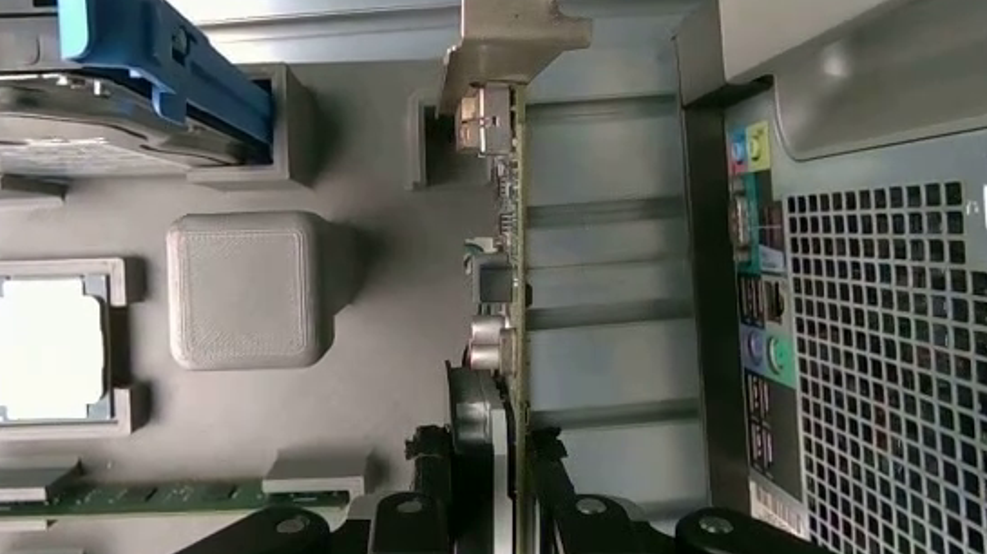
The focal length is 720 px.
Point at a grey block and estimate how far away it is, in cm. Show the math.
Position in the image: (259, 279)
Opposite edges: (260, 214), (260, 368)
Span in the image = 368 - 214 = 154 px
Physical span: about 2.8 cm
Depth = focal length * physical span / span in the image = 720 * 2.8 / 154 = 13.1 cm
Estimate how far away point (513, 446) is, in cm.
14.7
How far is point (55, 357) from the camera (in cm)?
25.3
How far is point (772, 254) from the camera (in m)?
0.231
